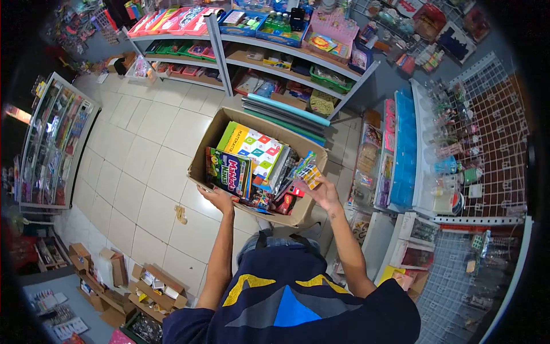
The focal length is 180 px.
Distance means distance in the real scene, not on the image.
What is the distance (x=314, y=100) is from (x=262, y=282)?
1379 millimetres

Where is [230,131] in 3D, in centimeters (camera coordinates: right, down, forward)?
(-16.2, -17.9, 70.2)

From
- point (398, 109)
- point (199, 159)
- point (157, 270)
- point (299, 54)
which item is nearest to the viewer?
point (199, 159)

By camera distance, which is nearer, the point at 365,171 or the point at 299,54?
the point at 299,54

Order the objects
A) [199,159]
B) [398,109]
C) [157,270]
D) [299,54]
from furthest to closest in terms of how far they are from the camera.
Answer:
[157,270], [398,109], [299,54], [199,159]

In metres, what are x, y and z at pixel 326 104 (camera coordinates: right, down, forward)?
(0.459, -0.569, 1.288)

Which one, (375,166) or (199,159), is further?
(375,166)

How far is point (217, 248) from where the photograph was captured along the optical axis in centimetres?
43.6

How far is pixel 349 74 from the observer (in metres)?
0.811

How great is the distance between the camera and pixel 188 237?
1302 mm

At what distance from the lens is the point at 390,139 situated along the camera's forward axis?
102.6 cm

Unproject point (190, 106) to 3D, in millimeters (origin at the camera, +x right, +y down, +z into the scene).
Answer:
(-735, -636, 1442)

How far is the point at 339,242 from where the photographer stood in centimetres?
45.4

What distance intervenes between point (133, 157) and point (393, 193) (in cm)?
210.8

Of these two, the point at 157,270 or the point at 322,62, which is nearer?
the point at 322,62

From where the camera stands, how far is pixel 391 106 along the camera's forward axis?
1.028m

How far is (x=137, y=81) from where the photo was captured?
137.0cm

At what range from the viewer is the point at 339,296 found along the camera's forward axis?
0.826ft

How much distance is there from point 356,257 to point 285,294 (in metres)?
0.240

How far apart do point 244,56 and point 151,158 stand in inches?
46.05

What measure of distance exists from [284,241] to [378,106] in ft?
4.684

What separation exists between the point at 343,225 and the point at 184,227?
4.171 ft

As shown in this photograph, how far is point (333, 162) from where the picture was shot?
148.9cm
